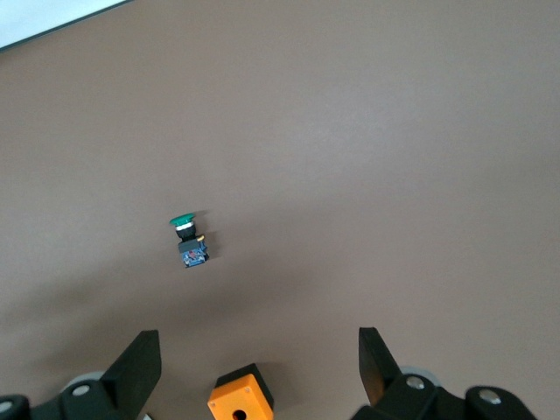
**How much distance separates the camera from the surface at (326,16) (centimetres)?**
About 48.6 centimetres.

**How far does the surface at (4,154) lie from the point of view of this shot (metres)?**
It's roughly 0.535 metres from the lens.

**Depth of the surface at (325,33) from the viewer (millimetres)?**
About 489 millimetres.

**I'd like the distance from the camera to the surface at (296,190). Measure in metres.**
0.520 metres.

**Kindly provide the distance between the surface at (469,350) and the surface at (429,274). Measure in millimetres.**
Just about 144 millimetres.

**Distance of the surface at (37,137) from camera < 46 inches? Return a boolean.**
true

